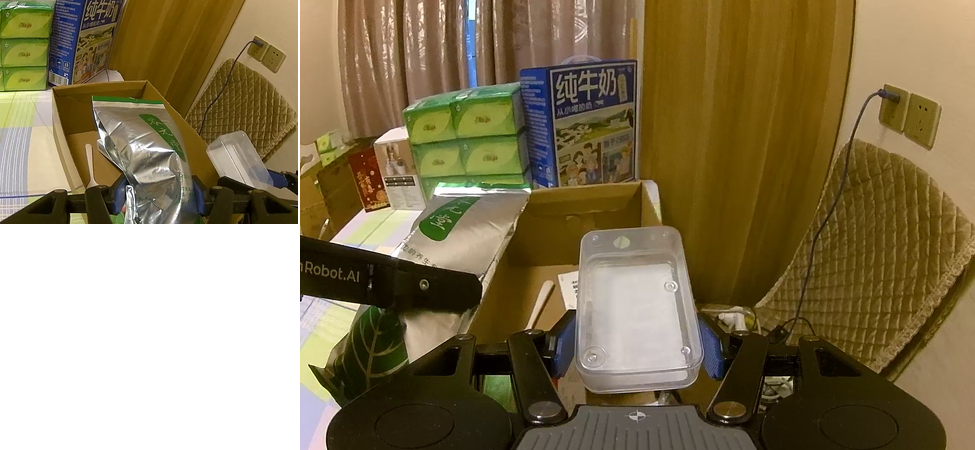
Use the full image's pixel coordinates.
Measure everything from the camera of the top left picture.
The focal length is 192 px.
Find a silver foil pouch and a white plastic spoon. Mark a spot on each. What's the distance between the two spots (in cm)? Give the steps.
Silver foil pouch: at (148, 159), depth ~ 13.3 cm
White plastic spoon: at (91, 166), depth ~ 35.5 cm
Difference in the image plane ~ 13.7 cm
Depth difference = 35.5 - 13.3 = 22.2 cm
Straight-line distance = sqrt(difference in the image plane**2 + depth difference**2) = sqrt(13.7**2 + 22.2**2) = 26.1 cm
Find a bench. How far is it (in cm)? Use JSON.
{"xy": [4, 149], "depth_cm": 29.8}
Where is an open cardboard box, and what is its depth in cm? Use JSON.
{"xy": [61, 133], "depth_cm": 24.7}
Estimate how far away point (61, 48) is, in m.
0.406
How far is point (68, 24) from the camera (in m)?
0.364
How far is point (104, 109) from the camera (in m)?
0.156
